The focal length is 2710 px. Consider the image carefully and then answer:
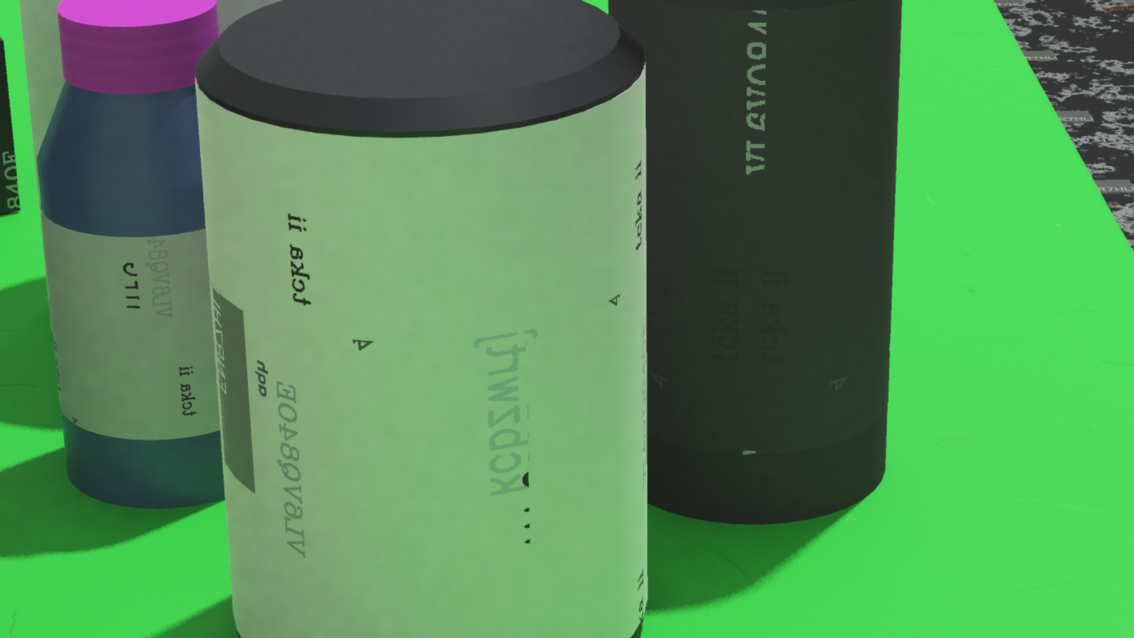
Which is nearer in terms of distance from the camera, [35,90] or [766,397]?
[766,397]

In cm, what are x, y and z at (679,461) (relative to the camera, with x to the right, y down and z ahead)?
(2.2, 2.8, 52.1)

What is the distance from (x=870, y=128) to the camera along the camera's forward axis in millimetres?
500

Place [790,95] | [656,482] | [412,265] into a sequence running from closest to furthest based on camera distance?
1. [412,265]
2. [790,95]
3. [656,482]

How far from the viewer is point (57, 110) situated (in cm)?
51.6

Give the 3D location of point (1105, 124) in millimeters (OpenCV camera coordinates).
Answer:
(705, -255, 3547)

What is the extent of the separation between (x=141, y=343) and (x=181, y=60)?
0.06 metres

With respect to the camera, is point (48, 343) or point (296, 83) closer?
point (296, 83)

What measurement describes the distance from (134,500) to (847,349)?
0.14m

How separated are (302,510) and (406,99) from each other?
0.07m

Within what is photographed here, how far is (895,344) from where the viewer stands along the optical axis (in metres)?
0.60

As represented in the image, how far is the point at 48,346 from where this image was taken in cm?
60.6

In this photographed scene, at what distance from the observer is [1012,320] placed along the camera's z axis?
24.10 inches

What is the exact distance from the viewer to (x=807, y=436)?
1.692 ft

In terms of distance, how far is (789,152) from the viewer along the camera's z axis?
49.2 cm

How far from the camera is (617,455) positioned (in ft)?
1.49

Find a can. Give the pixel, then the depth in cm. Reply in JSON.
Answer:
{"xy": [429, 316], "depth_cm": 42.5}

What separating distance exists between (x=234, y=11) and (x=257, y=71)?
0.421ft
